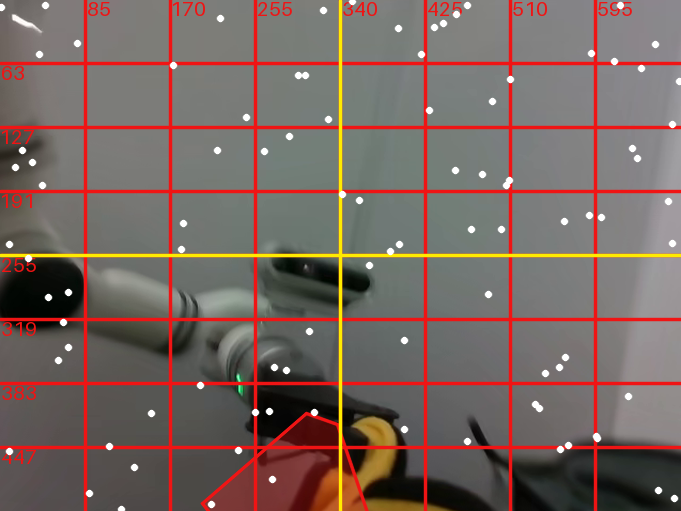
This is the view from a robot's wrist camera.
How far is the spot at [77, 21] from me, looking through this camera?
About 69.9 centimeters.
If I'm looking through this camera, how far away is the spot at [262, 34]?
About 74.8 centimeters.
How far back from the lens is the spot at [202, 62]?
About 73.2 centimeters.
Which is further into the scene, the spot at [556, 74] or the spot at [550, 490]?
The spot at [556, 74].
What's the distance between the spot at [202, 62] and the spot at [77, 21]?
About 13.3 centimeters.
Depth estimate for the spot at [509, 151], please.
About 83.8 centimeters.
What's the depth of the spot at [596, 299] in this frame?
About 88.8 centimeters.
